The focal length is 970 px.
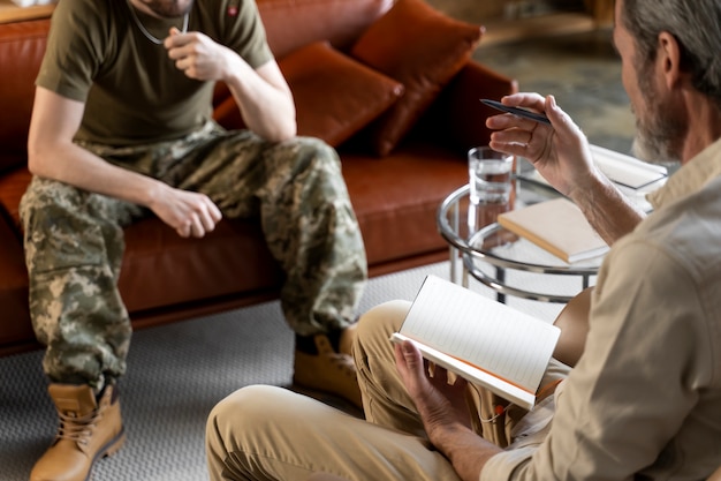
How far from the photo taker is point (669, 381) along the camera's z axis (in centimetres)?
95

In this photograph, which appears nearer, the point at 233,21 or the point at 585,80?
the point at 233,21

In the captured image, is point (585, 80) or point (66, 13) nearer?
point (66, 13)

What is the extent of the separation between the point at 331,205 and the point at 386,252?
259mm

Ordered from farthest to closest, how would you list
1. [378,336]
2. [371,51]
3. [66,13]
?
[371,51], [66,13], [378,336]

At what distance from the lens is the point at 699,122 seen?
41.6 inches

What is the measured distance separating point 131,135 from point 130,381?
0.59m

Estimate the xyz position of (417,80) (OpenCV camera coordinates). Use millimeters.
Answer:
(153, -429, 2605)

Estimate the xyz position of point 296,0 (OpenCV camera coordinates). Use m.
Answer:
(-0.18, -0.67, 2.74)

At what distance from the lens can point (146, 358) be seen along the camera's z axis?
8.05 feet

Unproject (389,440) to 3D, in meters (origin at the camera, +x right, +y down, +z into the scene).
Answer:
(0.04, 0.26, 1.27)

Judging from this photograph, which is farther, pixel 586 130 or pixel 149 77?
pixel 586 130

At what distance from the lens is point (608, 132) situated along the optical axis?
4000 mm

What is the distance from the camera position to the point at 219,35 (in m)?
2.28

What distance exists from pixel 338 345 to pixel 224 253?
338 mm

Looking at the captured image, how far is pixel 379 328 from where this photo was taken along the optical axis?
60.9 inches

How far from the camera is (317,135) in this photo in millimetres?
2537

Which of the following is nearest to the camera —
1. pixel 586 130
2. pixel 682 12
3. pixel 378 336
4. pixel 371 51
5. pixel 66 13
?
pixel 682 12

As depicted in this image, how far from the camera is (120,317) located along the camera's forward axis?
2078 millimetres

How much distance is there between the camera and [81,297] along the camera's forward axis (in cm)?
203

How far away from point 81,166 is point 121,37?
1.00 feet

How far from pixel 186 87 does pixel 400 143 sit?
26.0 inches

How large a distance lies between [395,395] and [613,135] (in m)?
2.74
